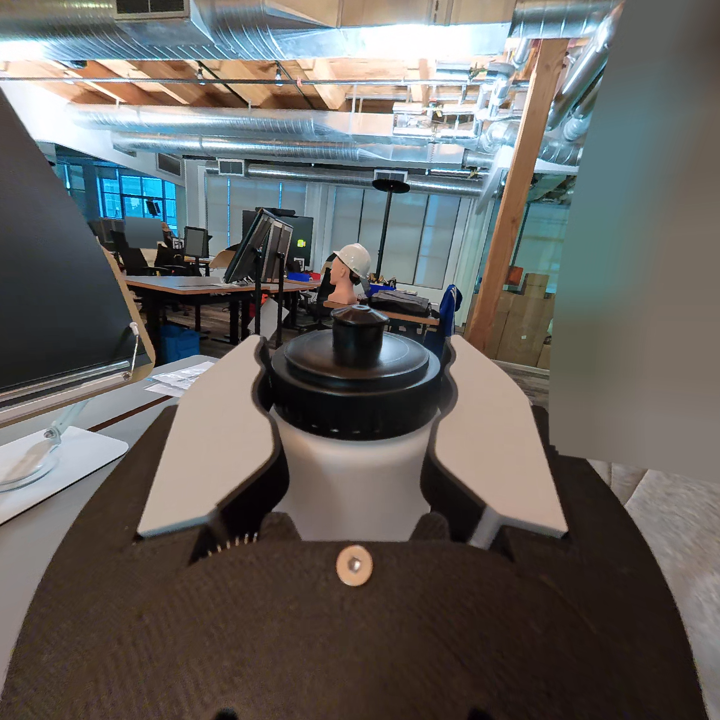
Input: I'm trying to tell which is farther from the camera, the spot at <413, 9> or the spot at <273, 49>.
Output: The spot at <273, 49>.
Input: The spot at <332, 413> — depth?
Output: 0.10 m.
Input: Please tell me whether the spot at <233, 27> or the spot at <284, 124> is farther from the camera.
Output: The spot at <284, 124>.
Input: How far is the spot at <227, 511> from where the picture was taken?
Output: 0.06 m.
